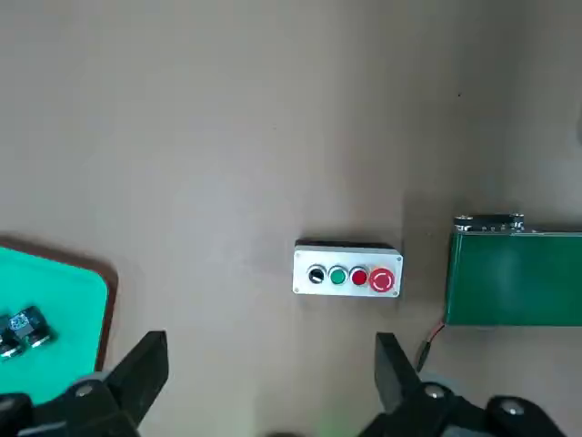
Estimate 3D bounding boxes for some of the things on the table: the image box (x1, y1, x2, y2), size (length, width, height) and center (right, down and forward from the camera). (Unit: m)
- push button control box: [293, 241, 404, 298], [0.167, 0.082, 0.084], [0.089, 0.078, 0.575] m

